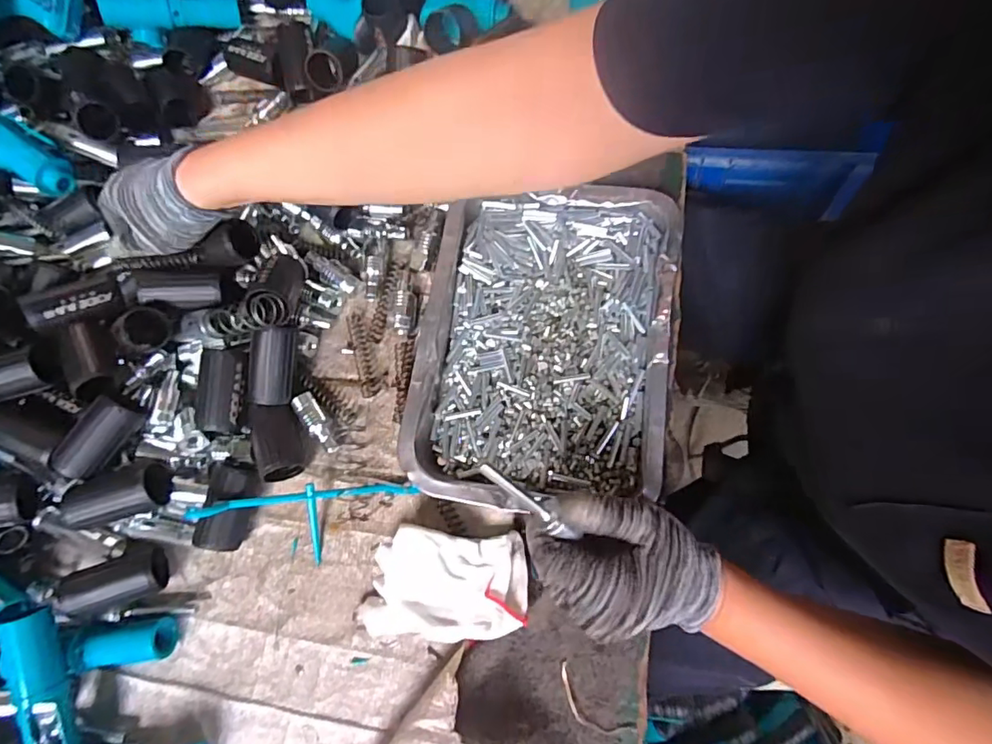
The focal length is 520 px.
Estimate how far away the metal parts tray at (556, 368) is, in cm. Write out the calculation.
Opposite edges: (519, 198), (519, 511)
Physical span ≈ 24.5 cm
Apparent span = 511 − 198 = 313 px
Depth = focal length × physical span / apparent span = 520 × 24.5 / 313 = 40.7 cm
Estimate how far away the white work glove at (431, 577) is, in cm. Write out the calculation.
Opposite edges: (357, 607), (528, 606)
Physical span ≈ 12.3 cm
Apparent span = √((528 − 357)² + (607 − 606)²) = 171 px
Depth = focal length × physical span / apparent span = 520 × 12.3 / 171 = 37.4 cm
